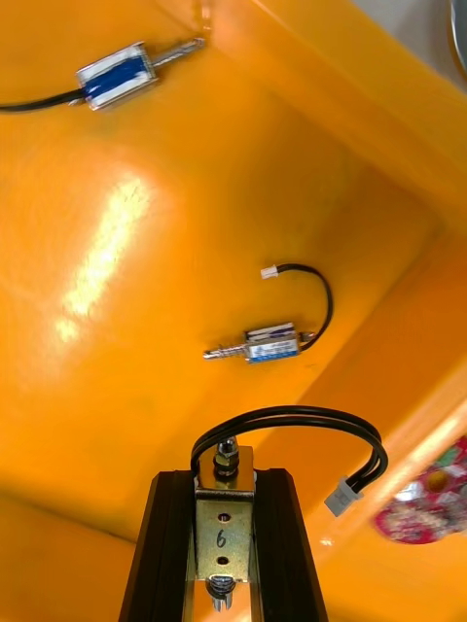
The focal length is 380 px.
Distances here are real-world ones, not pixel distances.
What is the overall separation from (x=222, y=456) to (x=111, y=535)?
248mm

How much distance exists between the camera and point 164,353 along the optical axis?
223mm

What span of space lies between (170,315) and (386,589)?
1.007 feet

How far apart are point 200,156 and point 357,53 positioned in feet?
0.285

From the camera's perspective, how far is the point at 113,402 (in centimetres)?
23.5

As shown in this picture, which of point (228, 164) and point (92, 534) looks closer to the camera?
point (228, 164)

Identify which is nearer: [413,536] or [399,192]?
[399,192]

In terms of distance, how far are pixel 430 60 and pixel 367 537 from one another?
316 mm

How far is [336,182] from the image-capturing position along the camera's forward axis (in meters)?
0.188

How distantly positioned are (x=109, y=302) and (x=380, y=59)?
6.42 inches

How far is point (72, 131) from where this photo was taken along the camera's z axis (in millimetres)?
175

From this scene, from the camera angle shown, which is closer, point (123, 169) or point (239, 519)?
point (239, 519)

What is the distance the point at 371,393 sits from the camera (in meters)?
0.191

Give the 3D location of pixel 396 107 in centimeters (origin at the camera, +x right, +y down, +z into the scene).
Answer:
(5.3, -5.9, 11.6)

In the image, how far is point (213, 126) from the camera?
0.578 ft

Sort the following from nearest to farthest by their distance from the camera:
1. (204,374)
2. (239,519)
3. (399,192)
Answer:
(239,519)
(399,192)
(204,374)

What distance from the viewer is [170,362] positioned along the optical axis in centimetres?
22.6

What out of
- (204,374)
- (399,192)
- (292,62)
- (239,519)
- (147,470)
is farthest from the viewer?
(147,470)

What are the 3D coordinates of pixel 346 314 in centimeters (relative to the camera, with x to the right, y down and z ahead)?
(7.0, 0.7, 21.7)

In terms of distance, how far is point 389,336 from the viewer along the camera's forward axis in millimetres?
199

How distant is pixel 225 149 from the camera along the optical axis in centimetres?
18.0

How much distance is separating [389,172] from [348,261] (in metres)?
0.048

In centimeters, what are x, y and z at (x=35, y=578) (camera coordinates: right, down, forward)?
(-12.2, 17.9, 24.3)
